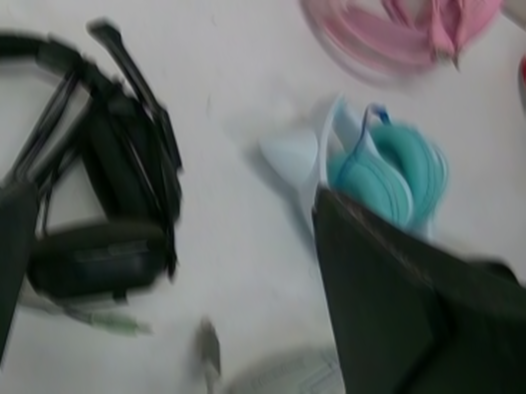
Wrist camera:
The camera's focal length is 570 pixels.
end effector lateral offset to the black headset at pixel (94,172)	left: 2.4 inches
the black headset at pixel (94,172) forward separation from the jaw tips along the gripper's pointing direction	5.1 inches
